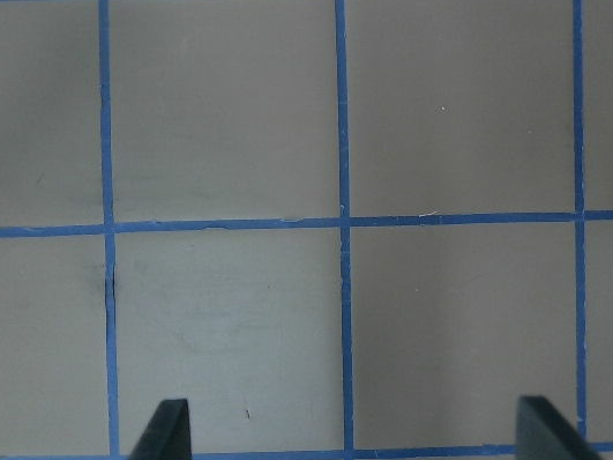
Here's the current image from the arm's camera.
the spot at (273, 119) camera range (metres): 0.539
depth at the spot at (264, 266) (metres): 0.545
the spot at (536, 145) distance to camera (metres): 0.539
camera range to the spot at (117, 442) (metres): 0.552
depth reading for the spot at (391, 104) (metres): 0.538
